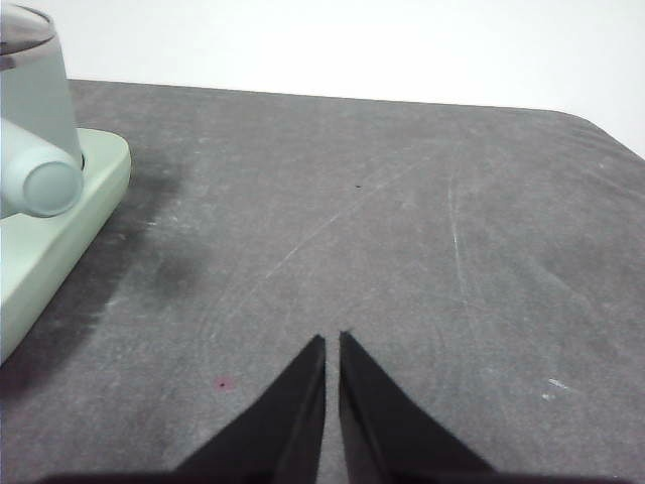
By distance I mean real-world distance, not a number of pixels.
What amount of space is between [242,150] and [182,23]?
26.2 centimetres

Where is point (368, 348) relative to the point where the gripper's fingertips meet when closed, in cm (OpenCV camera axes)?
(2.2, 3.6, 15.4)

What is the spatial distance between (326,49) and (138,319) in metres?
0.508

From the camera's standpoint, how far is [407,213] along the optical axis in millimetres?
418

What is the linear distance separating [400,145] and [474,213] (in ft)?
0.525

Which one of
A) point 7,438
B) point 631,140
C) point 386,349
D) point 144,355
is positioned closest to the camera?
point 7,438

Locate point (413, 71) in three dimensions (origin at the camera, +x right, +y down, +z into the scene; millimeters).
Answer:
(123, -251, 675)

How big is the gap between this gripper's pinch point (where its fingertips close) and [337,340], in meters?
0.160

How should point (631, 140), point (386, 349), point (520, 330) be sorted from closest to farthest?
point (386, 349), point (520, 330), point (631, 140)

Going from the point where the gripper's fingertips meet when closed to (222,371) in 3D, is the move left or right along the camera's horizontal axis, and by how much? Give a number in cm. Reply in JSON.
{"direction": "left", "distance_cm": 6.1}

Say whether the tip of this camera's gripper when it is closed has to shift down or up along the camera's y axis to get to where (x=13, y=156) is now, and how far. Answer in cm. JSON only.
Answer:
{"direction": "up", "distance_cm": 6.4}

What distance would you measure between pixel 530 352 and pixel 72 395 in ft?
0.864

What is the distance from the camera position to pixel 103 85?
0.643 m

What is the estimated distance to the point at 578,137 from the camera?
2.092 feet

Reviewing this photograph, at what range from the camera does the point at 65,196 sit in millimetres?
200

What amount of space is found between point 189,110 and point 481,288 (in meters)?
0.439

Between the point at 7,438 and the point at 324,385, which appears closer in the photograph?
the point at 324,385

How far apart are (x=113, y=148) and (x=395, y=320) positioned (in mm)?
247

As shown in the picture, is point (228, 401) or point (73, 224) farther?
point (73, 224)

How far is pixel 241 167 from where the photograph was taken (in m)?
0.464

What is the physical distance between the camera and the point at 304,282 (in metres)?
0.322

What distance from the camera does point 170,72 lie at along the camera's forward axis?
0.663 m

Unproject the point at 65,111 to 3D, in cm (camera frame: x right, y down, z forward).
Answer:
(-16.8, -8.2, 28.9)

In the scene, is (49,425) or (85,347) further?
(85,347)

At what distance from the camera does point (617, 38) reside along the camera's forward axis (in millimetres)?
655

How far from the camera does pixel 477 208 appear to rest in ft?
1.436

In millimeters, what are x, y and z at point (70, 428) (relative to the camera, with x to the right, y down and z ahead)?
(-125, 90, 218)
